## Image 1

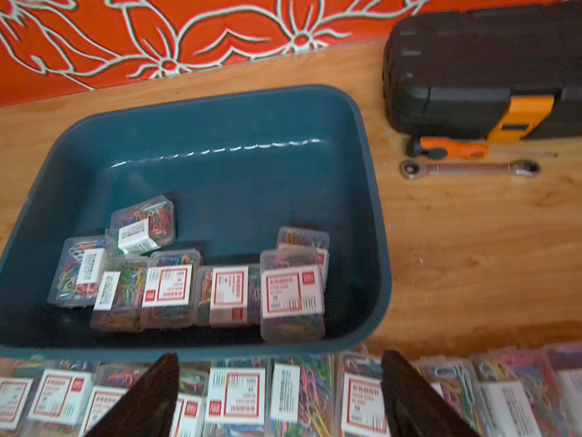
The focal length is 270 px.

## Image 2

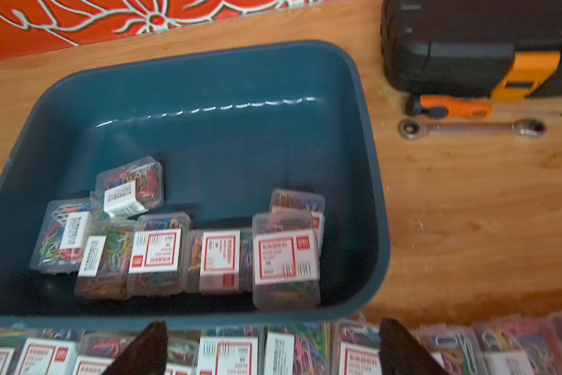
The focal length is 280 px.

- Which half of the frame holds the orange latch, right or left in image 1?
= right
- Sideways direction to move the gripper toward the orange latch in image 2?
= right
